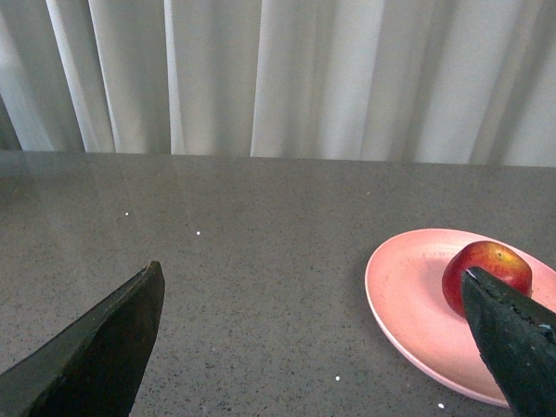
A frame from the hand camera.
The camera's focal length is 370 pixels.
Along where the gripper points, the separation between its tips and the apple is 20 cm.
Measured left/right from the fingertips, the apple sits 21 cm to the right.
